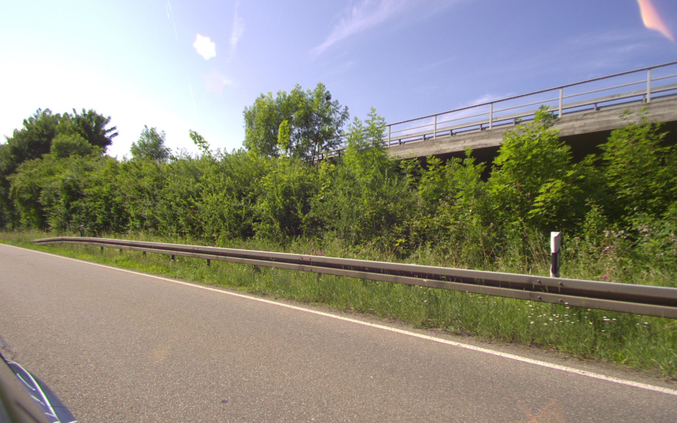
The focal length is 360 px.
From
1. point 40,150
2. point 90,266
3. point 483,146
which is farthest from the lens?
point 40,150

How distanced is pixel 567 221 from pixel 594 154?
175 cm

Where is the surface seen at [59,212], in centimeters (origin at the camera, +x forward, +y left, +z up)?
(2189, 1706, -5)

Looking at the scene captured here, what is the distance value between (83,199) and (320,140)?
1551cm

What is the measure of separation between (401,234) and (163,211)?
1142cm

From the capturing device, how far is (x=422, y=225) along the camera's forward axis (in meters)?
8.95

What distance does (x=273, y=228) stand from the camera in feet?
37.9

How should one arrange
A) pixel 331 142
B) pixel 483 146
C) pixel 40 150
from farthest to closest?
pixel 40 150, pixel 331 142, pixel 483 146

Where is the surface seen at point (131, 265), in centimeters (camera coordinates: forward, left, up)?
(1132, 652, -165)

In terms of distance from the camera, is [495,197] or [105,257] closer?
[495,197]

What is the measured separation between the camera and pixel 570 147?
349 inches

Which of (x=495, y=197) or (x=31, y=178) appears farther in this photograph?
(x=31, y=178)

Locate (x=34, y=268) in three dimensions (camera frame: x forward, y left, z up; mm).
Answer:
(11503, 9760, -1778)

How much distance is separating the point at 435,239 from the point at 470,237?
959 millimetres

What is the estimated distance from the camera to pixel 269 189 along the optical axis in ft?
39.2

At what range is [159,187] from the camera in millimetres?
17732

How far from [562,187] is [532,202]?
29.0 inches

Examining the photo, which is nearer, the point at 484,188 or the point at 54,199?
the point at 484,188

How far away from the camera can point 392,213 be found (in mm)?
10122

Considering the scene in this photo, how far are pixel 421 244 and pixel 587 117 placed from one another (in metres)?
7.51

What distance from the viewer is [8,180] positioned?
106 ft

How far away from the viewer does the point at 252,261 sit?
7.81 m

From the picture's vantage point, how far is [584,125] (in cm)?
1225
